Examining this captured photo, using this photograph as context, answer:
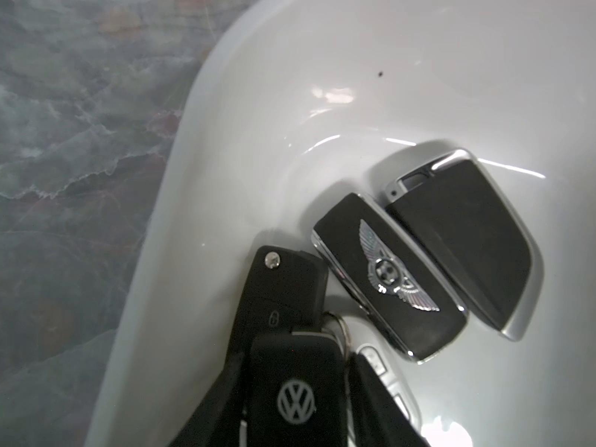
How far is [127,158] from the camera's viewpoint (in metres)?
0.140

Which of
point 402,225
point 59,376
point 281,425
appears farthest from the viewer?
point 59,376

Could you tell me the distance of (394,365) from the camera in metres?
0.096

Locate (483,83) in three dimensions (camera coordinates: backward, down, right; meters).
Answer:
(-0.092, -0.049, 0.069)

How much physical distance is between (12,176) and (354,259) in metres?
0.198

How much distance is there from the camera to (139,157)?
140 mm

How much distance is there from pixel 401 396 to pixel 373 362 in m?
0.016

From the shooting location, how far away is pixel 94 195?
0.457ft

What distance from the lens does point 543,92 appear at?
91 millimetres

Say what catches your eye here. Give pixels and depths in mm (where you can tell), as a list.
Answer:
- shallow white plastic storage box (265,154)
- black Volkswagen-badged car key (294,398): 75 mm

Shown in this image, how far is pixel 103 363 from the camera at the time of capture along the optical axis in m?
0.125

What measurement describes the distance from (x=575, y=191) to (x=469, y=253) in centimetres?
6.1

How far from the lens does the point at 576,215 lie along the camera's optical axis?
0.355 feet

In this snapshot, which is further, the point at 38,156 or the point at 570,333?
the point at 38,156

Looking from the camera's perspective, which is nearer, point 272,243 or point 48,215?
point 272,243

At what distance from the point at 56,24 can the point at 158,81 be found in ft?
0.276

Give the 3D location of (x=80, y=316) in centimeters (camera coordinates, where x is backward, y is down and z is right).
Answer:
(-13.0, 4.5, -11.3)

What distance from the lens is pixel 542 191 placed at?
0.362 feet
